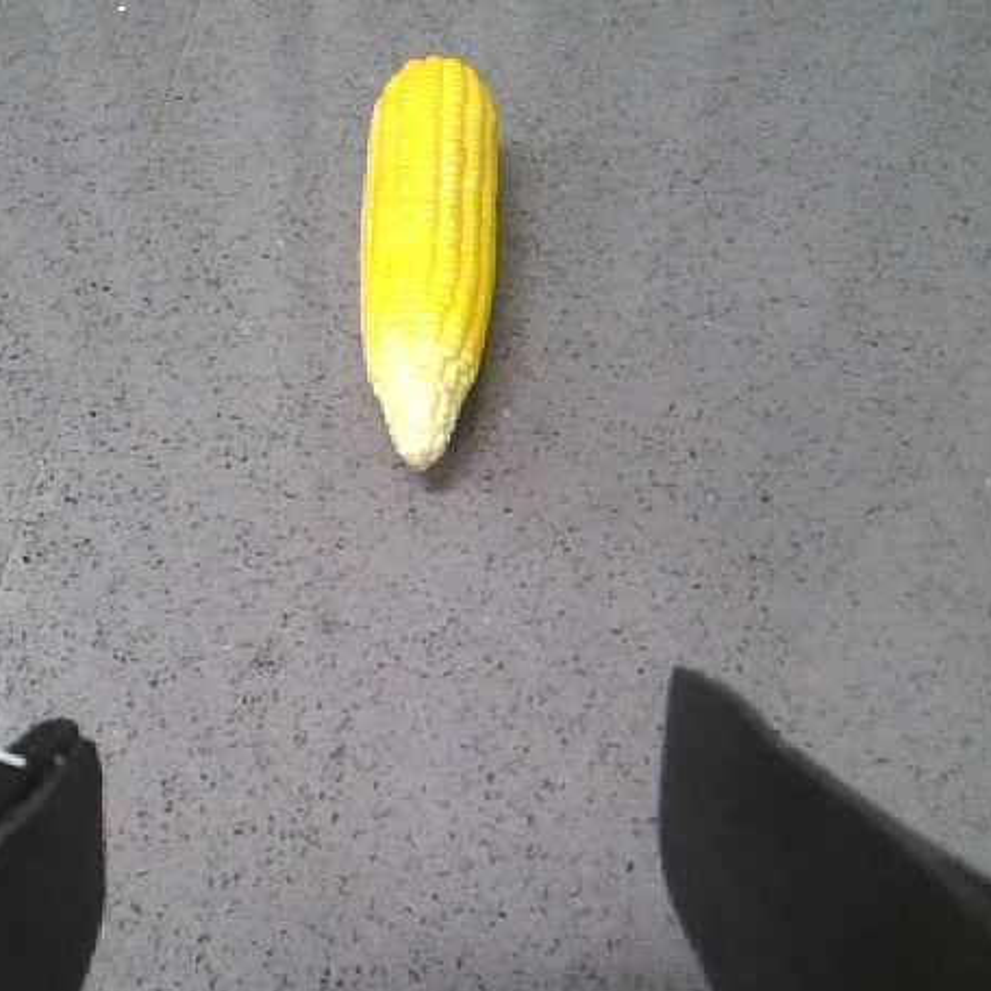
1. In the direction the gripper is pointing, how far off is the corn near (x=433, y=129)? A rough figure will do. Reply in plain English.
Around 0.31 m forward.
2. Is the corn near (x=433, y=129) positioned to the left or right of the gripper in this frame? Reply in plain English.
Confirmed: right.
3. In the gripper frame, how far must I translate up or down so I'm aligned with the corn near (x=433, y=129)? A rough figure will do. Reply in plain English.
Nudge it 0.06 m up.
